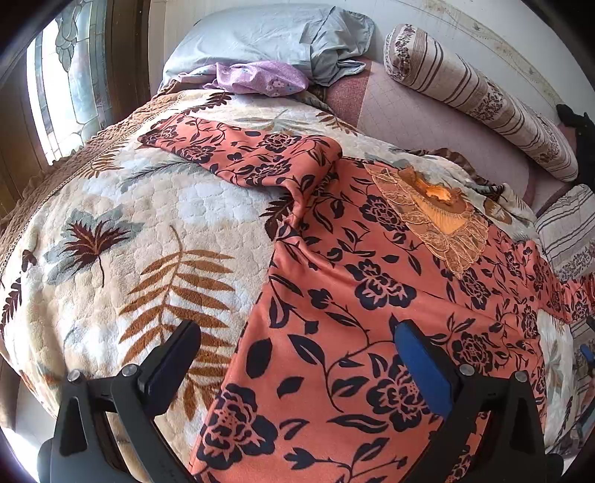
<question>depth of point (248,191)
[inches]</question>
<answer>11.0 inches</answer>
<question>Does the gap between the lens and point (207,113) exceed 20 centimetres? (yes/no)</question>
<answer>yes</answer>
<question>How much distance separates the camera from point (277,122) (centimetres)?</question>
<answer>42.5 centimetres</answer>
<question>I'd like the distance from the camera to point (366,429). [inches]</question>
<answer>5.2 inches</answer>
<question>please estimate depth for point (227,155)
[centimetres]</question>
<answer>31.5 centimetres</answer>
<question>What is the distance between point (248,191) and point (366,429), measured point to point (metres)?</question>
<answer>0.287 metres</answer>
